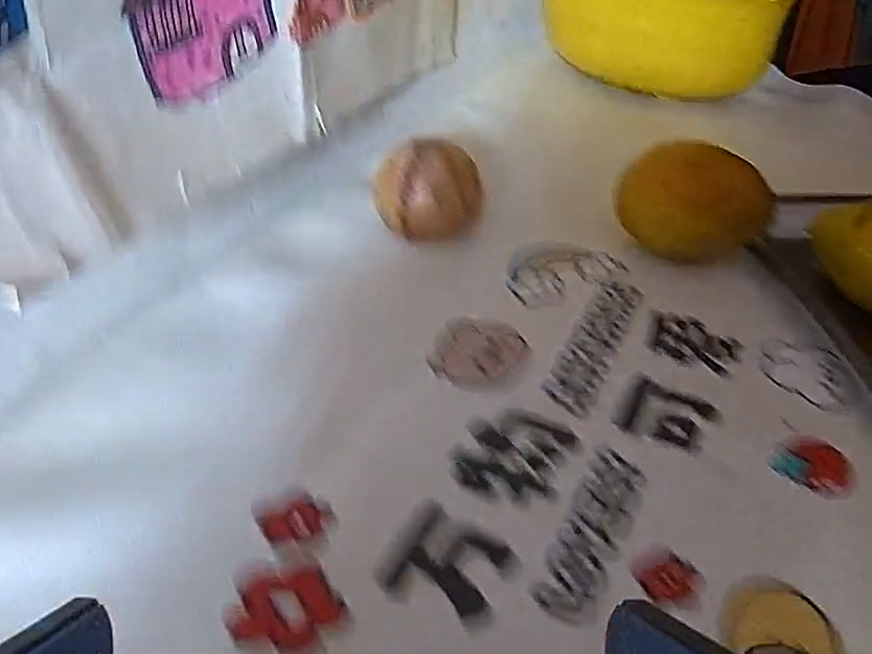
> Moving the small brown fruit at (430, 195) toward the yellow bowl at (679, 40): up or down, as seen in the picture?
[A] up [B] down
[A]
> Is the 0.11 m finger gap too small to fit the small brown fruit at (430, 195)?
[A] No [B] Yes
[A]
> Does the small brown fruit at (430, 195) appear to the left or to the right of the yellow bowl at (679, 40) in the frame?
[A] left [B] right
[A]
